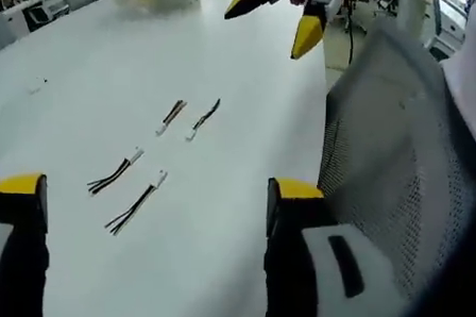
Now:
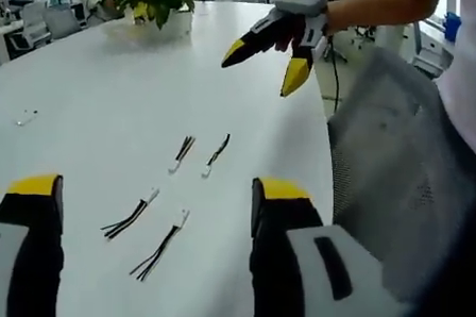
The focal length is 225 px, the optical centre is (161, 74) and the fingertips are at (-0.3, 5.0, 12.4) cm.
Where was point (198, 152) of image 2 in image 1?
[186, 116]
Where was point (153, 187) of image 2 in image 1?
[137, 147]
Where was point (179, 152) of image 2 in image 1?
[167, 115]
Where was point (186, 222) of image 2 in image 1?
[163, 183]
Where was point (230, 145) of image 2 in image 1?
[218, 110]
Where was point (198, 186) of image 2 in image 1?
[180, 149]
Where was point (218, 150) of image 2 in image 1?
[206, 114]
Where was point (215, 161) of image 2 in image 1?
[201, 125]
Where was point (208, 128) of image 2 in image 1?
[201, 92]
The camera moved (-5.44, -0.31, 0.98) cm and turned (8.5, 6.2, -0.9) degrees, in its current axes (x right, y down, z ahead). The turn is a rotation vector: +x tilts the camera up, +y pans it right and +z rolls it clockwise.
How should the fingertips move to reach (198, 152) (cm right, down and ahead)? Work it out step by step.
In image 1: (186, 116)
Lens distortion: small
Without the rotation = (186, 116) rotated by (-8.5, -6.2, 0.9) degrees = (161, 152)
Shift in x = 161 - 198 = -37 px
Pixels from centre = 161 - 161 = 0 px
Depth = (focal length × move right - pixels from centre × move ahead) / shift = (225 × (-5.44) - 0 × 0.98) / (-37) = (-1224 - 0) / (-37) = -1224 / (-37) = 33.1 cm
Right of the camera ≈ 5.6 cm
Down from the camera ≈ 12.0 cm
Offset = (right, down, depth) - fingertips = (5.6, 12.0, 33.1) - (-0.3, 5.0, 12.4) = (5.9, 7.0, 20.7) cm
If I closed now, would that point be between the fingertips? no
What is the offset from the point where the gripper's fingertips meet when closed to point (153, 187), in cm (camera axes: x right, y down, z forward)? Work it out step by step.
In image 1: (137, 147)
Lens distortion: large, but it mostly cancels out here
Without the rotation = (137, 147) rotated by (-8.5, -6.2, 0.9) degrees = (108, 187)
Shift in x = 108 - 153 = -45 px
Pixels from centre = 108 - 161 = -53 px
Depth = (focal length × move right - pixels from centre × move ahead) / shift = (225 × (-5.44) - (-53) × 0.98) / (-45) = (-1224 - (-51.94)) / (-45) = -1172.06 / (-45) = 26.0 cm
Right of the camera ≈ -1.1 cm
Down from the camera ≈ 14.4 cm
Offset = (right, down, depth) - fingertips = (-1.1, 14.4, 26.0) - (-0.3, 5.0, 12.4) = (-0.8, 9.4, 13.6) cm
If I closed now, would that point be between the fingertips? no
